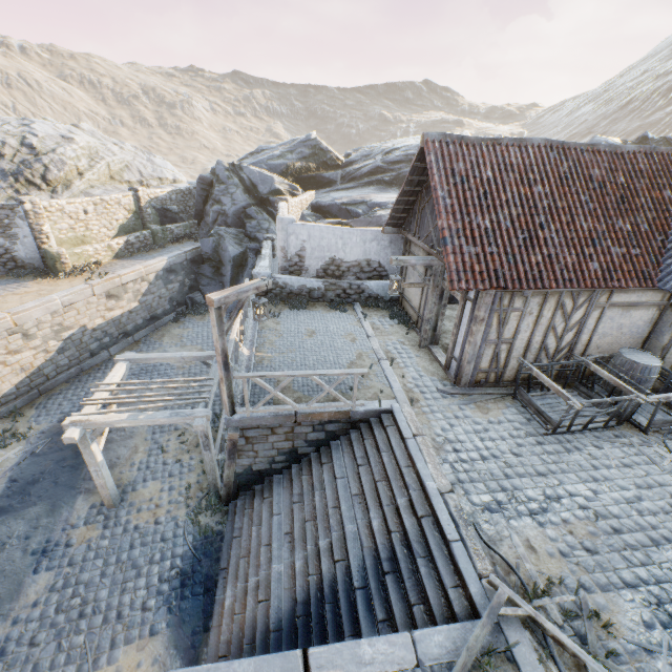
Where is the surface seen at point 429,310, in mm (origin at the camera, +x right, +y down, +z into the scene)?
(2891, -791, 10336)

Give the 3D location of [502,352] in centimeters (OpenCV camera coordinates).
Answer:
(435, 42, 877)

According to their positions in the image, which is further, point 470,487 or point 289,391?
point 289,391

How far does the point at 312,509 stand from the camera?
7.68m

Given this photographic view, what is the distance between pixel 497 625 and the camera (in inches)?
180

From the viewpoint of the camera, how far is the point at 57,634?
683cm

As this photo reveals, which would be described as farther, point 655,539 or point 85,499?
point 85,499

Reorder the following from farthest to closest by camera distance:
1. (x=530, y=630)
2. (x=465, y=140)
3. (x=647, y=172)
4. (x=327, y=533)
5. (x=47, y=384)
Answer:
(x=47, y=384) → (x=647, y=172) → (x=465, y=140) → (x=327, y=533) → (x=530, y=630)

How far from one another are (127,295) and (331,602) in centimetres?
1579

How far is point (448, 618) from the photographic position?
4.90 m

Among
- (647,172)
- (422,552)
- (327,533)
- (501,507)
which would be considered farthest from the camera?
(647,172)

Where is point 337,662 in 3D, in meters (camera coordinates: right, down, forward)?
(0.02, 4.06, 4.18)

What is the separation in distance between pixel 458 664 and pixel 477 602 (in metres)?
0.91

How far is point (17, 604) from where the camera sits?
725cm

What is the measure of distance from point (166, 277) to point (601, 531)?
19858 mm

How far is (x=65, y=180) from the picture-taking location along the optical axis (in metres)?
20.8

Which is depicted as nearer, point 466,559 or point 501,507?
point 466,559

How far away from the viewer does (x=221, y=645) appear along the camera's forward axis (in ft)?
21.4

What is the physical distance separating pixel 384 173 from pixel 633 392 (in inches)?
858

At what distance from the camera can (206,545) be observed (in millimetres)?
8477

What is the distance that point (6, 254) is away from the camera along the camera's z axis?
1498 cm

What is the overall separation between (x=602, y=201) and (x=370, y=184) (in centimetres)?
1783

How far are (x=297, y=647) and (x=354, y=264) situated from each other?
38.0 ft
